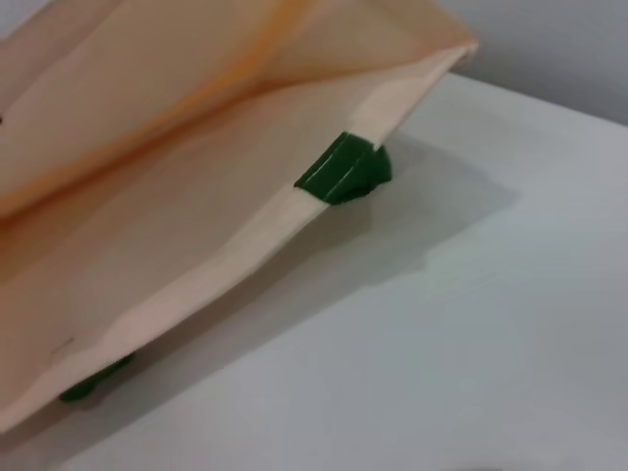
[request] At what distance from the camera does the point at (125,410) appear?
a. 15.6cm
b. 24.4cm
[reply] b
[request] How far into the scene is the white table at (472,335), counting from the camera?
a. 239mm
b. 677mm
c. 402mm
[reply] a
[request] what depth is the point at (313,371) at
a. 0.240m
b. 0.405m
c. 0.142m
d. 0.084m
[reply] a
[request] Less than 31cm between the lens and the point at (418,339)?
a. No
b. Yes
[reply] b
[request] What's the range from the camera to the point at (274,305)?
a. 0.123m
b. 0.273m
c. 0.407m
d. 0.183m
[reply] b
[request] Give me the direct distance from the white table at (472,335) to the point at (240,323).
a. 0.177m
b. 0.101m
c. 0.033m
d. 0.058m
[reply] b
